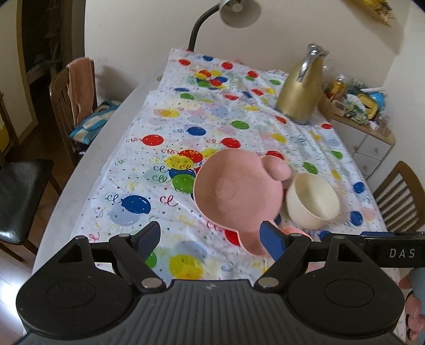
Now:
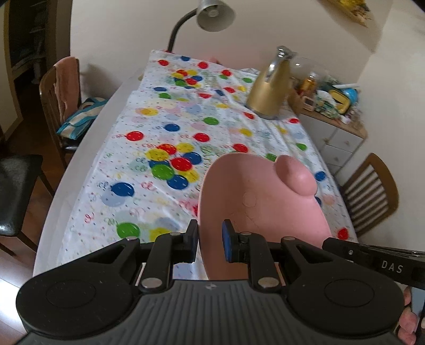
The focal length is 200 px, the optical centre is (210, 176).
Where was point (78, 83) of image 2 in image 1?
[93, 85]
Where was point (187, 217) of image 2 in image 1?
[217, 240]
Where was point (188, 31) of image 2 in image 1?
[210, 31]
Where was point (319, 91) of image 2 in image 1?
[348, 95]
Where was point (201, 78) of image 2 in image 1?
[226, 79]
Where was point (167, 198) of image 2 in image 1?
[191, 216]
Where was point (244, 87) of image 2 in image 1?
[272, 89]
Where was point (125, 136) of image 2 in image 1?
[141, 140]
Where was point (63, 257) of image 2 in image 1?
hidden
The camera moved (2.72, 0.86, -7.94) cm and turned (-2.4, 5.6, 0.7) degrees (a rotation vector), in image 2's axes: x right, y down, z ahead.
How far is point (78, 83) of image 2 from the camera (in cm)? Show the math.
Match in image 1: (93, 85)
Lens distortion: too large to triangulate
Estimated depth ≈ 85.1 cm
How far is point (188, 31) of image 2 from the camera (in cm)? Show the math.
Match in image 1: (210, 31)
Lens distortion: too large to triangulate
Estimated depth ≈ 82.1 cm
